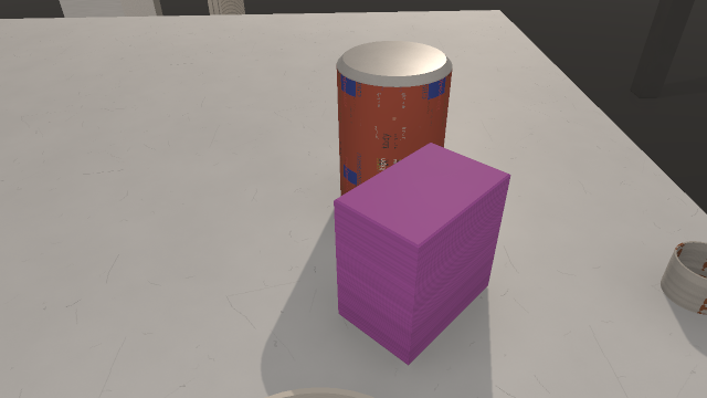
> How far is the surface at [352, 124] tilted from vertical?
~0°.
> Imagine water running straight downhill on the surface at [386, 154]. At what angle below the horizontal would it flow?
~90°.
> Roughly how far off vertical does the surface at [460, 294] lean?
~0°.
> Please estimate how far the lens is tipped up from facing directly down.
~55°.
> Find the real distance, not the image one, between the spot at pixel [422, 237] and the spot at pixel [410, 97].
~11 cm.
